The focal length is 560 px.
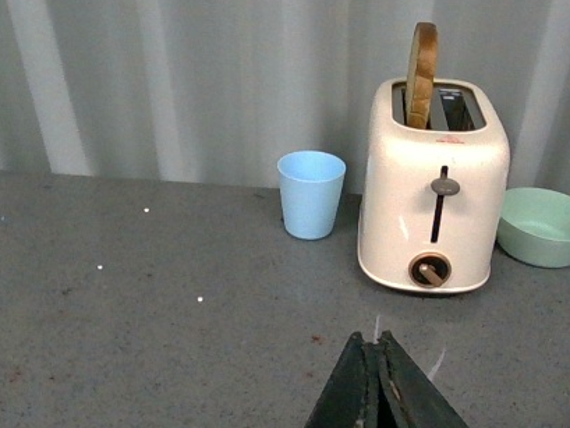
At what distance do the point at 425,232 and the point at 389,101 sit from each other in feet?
0.498

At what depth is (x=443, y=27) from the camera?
25.01 inches

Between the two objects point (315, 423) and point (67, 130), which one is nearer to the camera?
point (315, 423)

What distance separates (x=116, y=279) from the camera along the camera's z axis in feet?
1.901

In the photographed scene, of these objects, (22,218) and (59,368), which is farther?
(22,218)

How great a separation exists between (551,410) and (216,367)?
0.896 ft

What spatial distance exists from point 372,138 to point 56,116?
17.64 inches

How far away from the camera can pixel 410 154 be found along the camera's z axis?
0.480 m

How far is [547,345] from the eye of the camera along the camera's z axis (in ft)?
1.601

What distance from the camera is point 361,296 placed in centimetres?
55.3

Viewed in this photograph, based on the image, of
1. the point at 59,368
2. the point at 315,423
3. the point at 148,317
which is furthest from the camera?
the point at 148,317

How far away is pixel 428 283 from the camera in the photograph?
1.717 ft

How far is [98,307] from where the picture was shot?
54.1 cm

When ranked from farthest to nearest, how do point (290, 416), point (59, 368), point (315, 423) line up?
point (59, 368) → point (290, 416) → point (315, 423)

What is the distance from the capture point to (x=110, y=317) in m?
0.528

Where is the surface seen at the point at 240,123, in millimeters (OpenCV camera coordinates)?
(-58, -118, 740)

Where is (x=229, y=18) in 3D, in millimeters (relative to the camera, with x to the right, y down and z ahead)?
(-65, -231, 672)

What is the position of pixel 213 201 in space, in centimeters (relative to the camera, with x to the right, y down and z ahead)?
(-9.1, -1.6, 73.1)

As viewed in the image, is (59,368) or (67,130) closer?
(59,368)

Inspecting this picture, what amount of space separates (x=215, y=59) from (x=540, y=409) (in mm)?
528

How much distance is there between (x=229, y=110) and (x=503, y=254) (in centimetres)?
38.5

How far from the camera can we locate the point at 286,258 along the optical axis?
612 millimetres

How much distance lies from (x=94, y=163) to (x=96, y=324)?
0.330 metres
